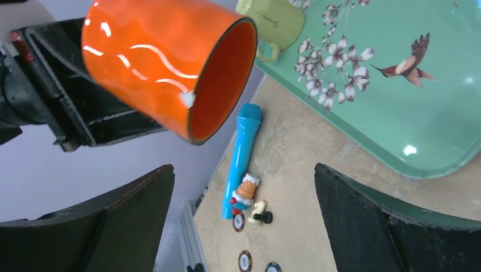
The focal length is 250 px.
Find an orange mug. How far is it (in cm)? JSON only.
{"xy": [169, 48], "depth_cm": 12.6}
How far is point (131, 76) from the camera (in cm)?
13.7
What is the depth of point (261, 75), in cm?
58.2
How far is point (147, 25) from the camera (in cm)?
13.0
